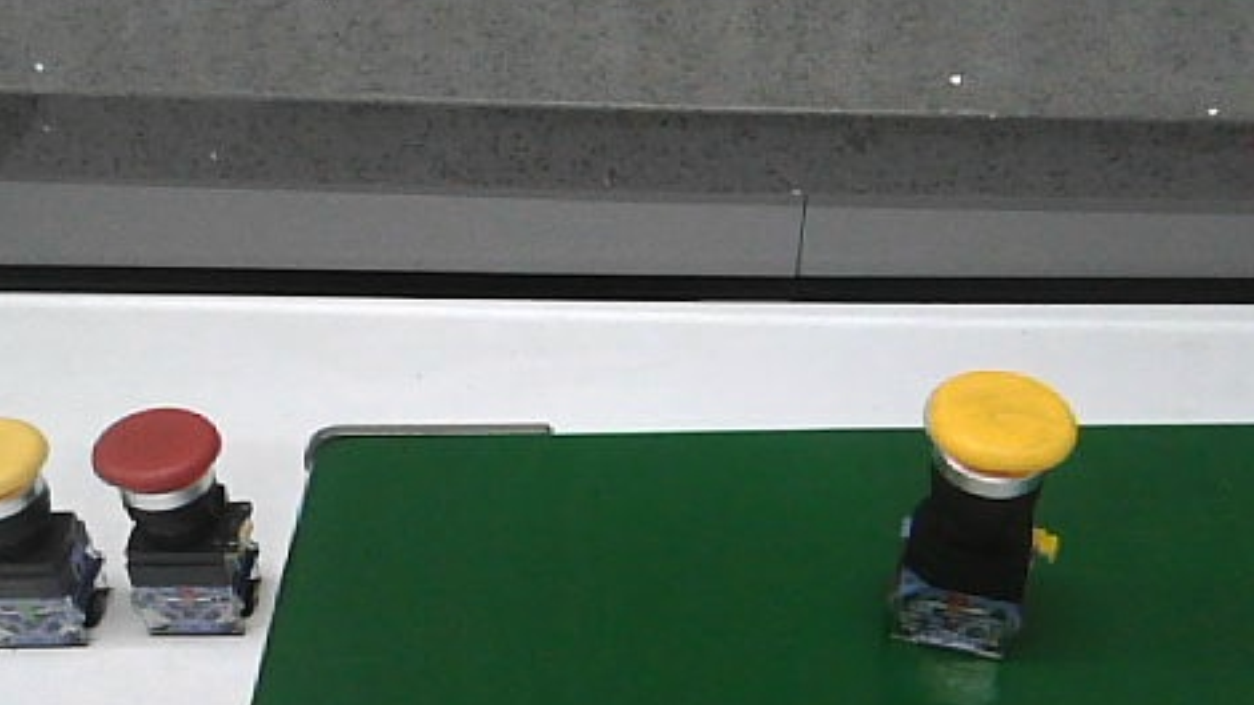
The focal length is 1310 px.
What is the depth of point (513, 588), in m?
0.383
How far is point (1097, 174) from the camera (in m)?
0.579
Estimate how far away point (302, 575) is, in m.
0.385
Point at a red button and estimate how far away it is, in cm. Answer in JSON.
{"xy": [153, 452], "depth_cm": 41.5}
